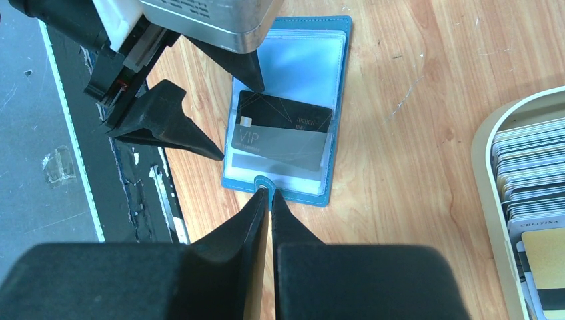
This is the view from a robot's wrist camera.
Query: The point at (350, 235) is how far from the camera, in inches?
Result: 10 inches
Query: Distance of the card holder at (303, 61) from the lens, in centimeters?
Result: 23 centimeters
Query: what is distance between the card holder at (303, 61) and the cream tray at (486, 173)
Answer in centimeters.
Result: 15 centimeters
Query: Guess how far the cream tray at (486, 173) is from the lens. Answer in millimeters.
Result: 173 millimeters
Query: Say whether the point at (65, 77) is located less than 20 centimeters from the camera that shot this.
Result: no
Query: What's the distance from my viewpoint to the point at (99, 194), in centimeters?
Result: 34 centimeters
